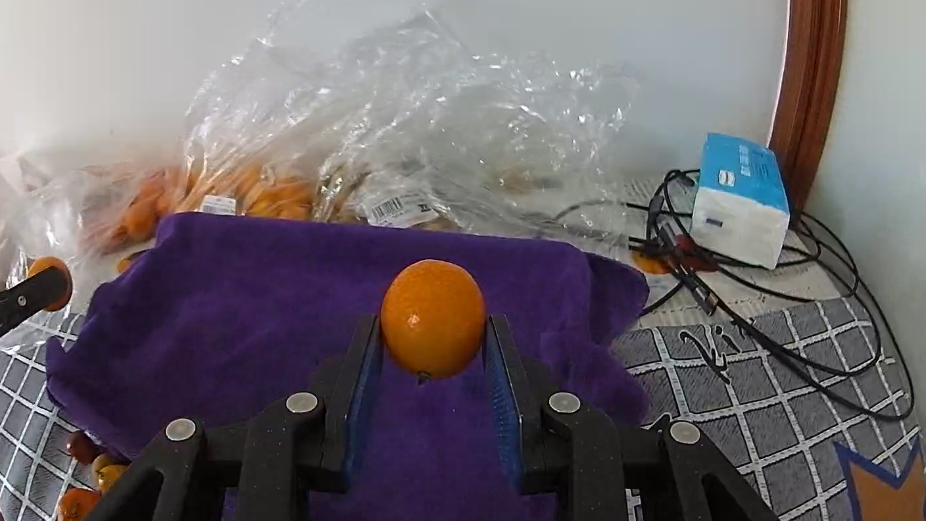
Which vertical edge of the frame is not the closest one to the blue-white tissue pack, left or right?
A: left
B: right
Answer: A
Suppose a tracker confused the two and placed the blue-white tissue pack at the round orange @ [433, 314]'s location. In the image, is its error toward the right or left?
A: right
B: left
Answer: B
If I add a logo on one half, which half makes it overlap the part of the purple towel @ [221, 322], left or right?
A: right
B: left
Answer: B
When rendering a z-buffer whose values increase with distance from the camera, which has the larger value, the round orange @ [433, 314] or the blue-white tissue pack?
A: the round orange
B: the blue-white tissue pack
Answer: B
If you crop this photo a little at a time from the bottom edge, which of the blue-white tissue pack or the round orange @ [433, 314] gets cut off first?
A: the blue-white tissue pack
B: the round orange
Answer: B
